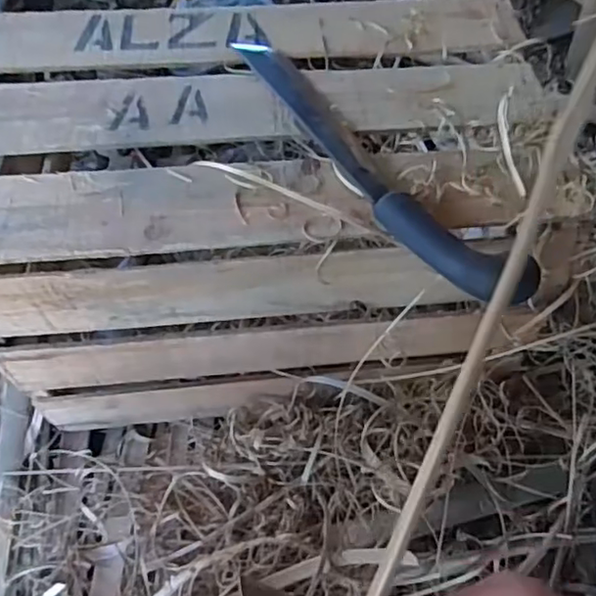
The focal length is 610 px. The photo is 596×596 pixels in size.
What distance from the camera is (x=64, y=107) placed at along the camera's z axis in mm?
606

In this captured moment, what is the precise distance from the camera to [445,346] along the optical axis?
2.103 feet

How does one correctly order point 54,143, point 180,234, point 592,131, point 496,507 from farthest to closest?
1. point 592,131
2. point 496,507
3. point 54,143
4. point 180,234

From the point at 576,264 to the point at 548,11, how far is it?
0.95 m

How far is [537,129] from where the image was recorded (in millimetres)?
555

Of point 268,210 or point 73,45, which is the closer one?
point 268,210

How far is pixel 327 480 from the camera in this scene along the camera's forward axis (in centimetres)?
68.2

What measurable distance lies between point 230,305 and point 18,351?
24.3 cm

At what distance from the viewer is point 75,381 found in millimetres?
684

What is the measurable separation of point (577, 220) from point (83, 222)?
1.411 feet

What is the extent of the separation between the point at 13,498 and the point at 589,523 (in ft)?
2.23

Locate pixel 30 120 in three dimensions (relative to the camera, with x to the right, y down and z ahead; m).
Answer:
(-0.252, -0.167, 0.598)

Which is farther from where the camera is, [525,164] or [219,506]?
[219,506]

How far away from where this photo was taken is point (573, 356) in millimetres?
711

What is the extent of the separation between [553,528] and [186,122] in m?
0.55

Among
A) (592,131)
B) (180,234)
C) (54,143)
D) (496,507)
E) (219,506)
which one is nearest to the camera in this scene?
(180,234)

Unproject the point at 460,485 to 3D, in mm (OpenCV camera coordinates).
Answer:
(184, 213, 667)

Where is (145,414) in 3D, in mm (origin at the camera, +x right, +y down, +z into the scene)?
(-192, 149, 779)

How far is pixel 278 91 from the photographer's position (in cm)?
61.1

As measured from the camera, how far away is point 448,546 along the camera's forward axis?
67.2cm

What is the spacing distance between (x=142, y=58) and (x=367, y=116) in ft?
0.83

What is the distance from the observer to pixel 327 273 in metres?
0.55

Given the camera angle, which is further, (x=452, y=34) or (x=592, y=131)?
(x=592, y=131)
